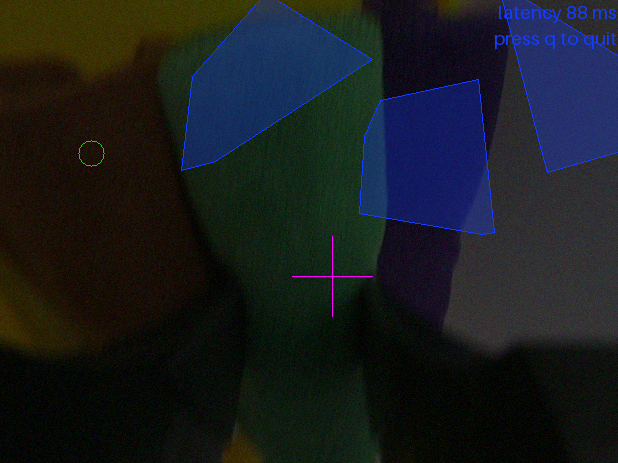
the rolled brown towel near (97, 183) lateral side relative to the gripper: left
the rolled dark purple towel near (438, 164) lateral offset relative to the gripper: right by 5.2 cm
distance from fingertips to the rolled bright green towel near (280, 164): 6.1 cm
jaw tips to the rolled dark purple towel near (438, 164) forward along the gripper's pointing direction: 3.2 cm
